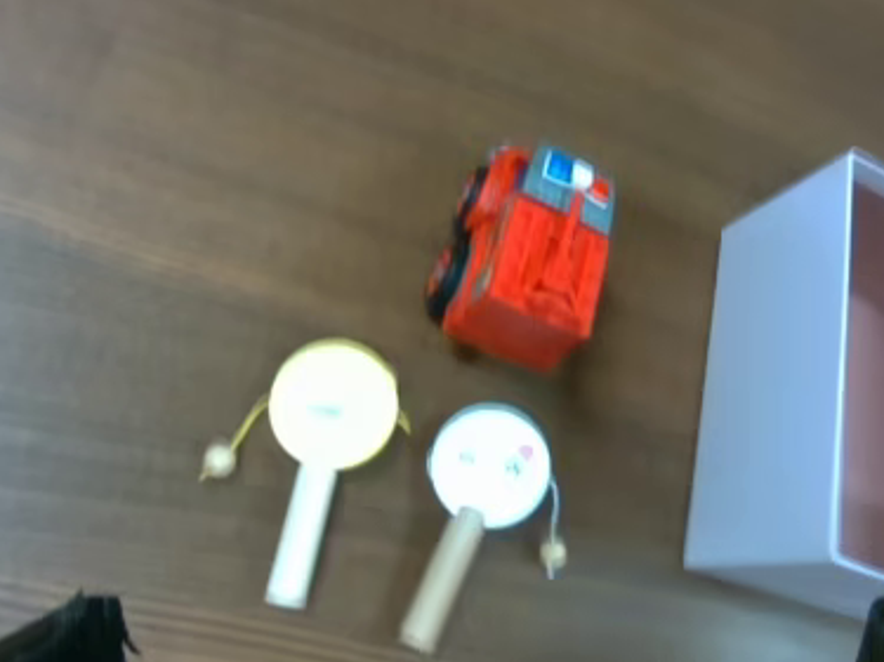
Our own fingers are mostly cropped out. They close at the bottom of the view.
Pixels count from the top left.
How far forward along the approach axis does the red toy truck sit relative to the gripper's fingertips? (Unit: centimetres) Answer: 20.6 cm
